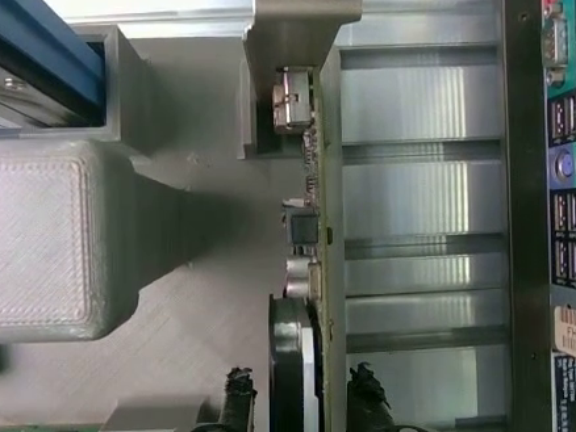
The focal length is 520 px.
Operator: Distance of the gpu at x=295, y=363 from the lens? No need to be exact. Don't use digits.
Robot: fourteen centimetres
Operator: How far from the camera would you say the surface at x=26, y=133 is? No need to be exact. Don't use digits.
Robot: eighteen centimetres
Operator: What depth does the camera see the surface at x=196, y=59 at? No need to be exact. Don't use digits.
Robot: twenty-one centimetres
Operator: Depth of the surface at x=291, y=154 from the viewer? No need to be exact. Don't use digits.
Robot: twenty-one centimetres
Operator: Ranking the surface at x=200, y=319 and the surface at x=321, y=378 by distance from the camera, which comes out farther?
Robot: the surface at x=200, y=319
